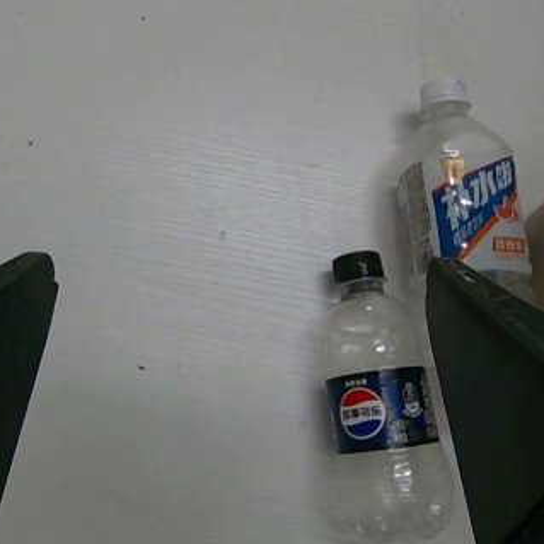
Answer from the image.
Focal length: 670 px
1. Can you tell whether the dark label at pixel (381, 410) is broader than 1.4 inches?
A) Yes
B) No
A
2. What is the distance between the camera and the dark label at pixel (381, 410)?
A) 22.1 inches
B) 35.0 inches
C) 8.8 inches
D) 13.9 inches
D
